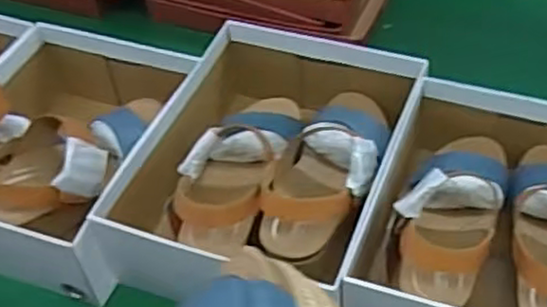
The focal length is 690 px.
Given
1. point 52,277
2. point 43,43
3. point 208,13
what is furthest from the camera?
point 208,13

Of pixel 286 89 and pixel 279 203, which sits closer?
pixel 279 203

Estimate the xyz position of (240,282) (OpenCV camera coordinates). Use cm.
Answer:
(-1.3, 5.1, 27.4)

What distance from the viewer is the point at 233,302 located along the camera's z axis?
0.266 m

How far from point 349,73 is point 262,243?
0.282 metres

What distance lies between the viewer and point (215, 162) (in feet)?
2.384

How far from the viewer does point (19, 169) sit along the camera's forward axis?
2.293ft

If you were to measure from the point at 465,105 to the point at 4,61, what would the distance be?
1.641 ft

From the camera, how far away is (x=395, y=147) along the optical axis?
0.652 m

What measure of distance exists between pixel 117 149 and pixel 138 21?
1.016ft

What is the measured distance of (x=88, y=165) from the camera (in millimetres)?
674

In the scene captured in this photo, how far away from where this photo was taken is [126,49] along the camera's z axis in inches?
33.29

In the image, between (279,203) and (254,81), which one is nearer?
(279,203)

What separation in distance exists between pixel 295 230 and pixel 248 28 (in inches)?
11.30

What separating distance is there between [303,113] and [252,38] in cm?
11.7

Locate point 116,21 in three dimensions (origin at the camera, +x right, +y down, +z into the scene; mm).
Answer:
(-216, -182, 983)

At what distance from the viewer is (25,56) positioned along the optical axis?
0.813m

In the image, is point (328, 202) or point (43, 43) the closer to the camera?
point (328, 202)

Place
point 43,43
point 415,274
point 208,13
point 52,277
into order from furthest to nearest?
1. point 208,13
2. point 43,43
3. point 52,277
4. point 415,274

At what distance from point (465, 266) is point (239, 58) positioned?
407mm

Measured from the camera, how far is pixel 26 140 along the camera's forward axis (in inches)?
27.44

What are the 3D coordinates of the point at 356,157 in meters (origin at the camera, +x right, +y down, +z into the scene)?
(0.076, 0.004, 0.625)

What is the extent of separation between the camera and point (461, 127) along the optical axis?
2.434 ft
